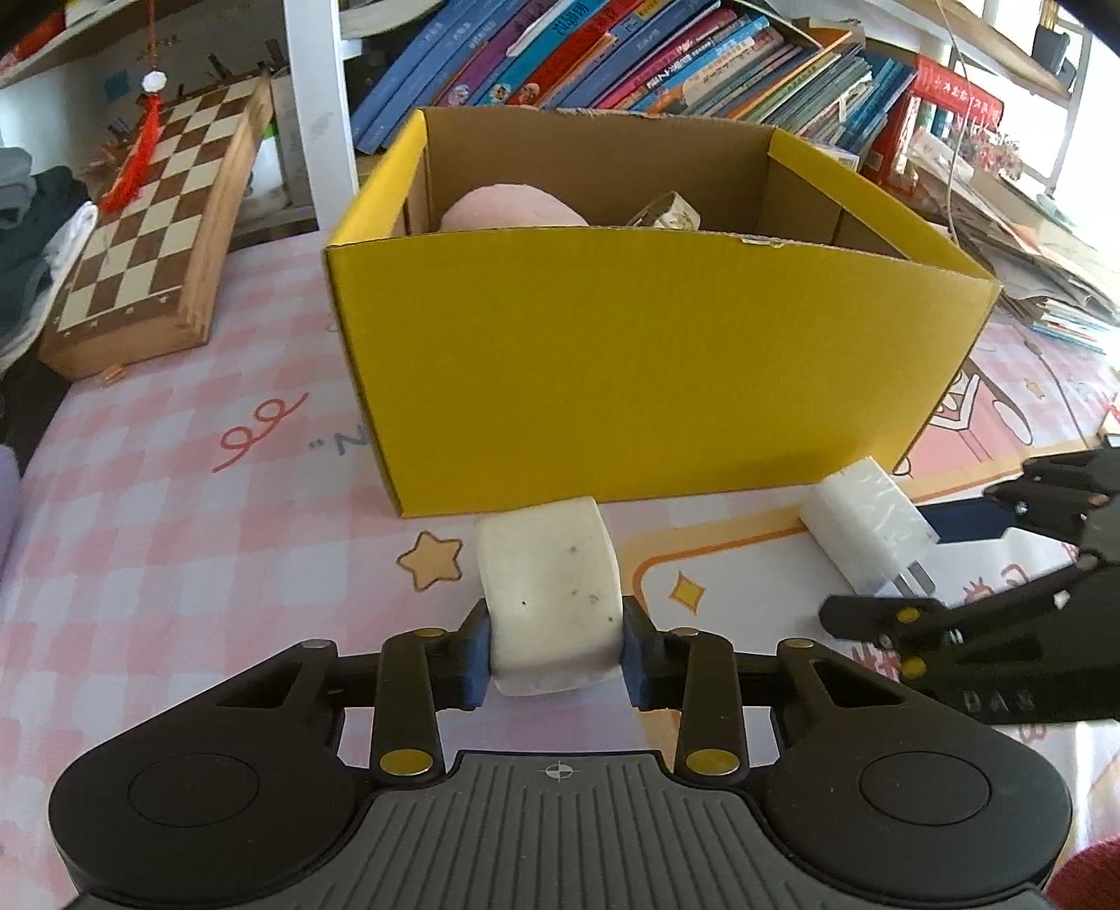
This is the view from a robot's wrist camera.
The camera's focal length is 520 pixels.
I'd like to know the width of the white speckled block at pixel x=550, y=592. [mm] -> 35 mm
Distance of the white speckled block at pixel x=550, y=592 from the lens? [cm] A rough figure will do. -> 13 cm
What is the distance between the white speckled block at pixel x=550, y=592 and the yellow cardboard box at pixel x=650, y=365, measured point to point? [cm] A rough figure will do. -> 8 cm
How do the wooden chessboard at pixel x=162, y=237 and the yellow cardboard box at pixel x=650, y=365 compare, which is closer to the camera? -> the yellow cardboard box
